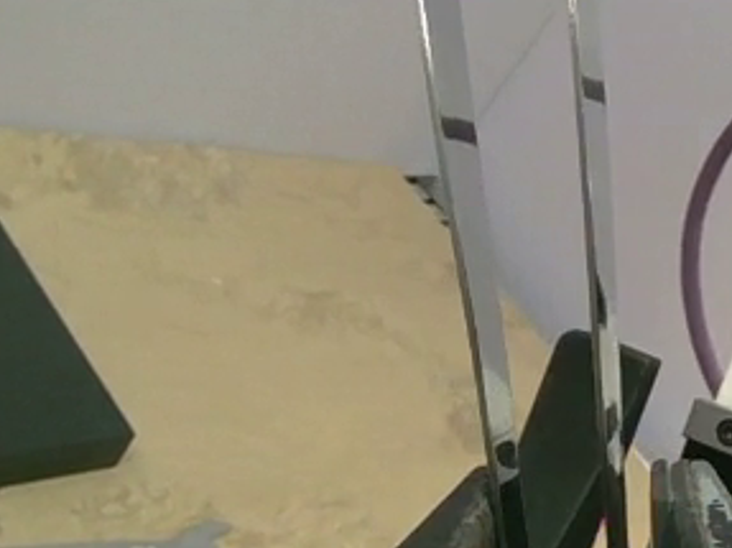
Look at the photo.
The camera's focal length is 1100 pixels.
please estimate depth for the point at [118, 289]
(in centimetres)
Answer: 70.8 cm
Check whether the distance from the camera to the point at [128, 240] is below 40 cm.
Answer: no
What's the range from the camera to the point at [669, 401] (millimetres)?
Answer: 912 mm
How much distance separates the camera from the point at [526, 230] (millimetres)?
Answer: 1023 mm
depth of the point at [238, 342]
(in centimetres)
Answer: 72.4 cm
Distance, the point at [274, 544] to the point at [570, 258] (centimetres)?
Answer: 47.1 cm
